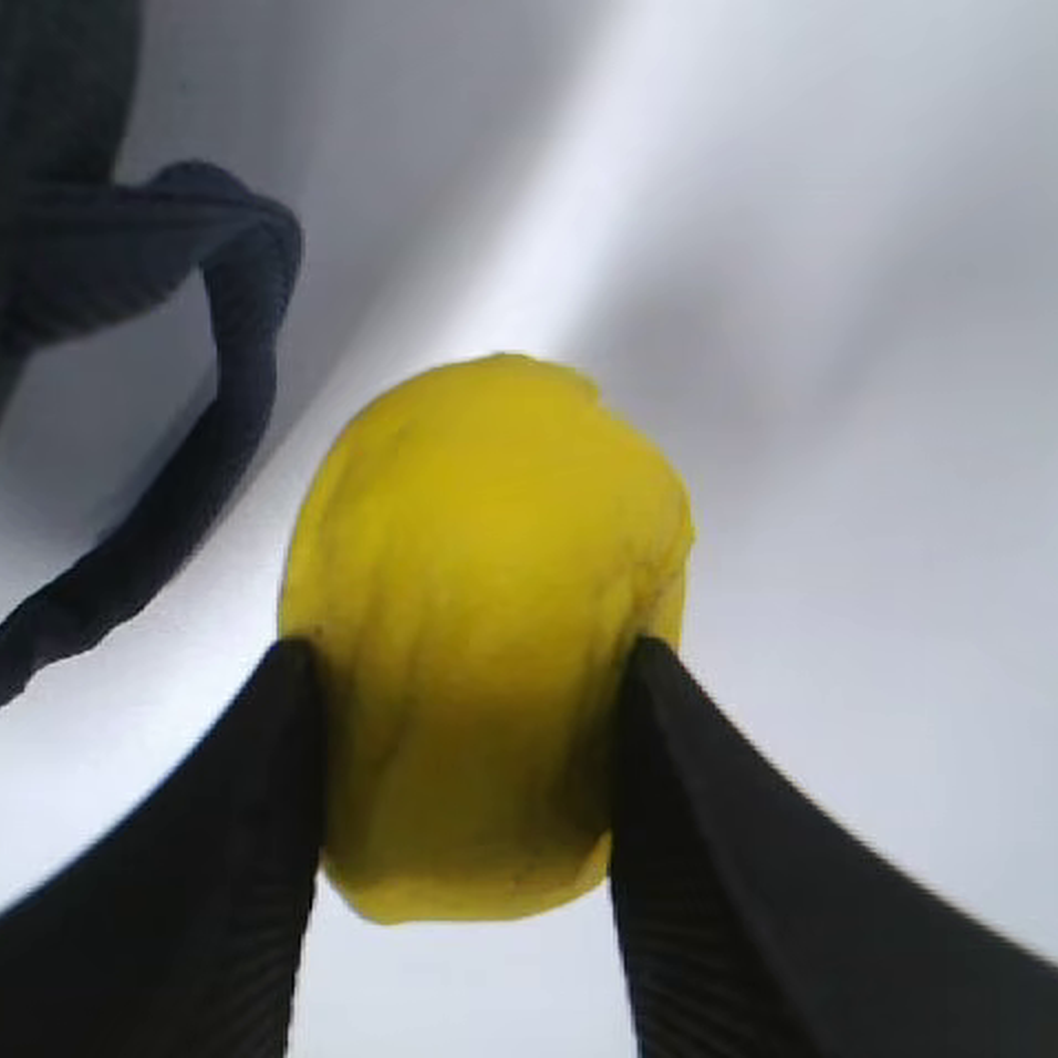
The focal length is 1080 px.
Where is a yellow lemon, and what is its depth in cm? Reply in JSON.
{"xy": [492, 538], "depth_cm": 10.8}
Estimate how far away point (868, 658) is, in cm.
21.9
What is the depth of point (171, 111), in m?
0.215
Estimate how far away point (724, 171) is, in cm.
20.0
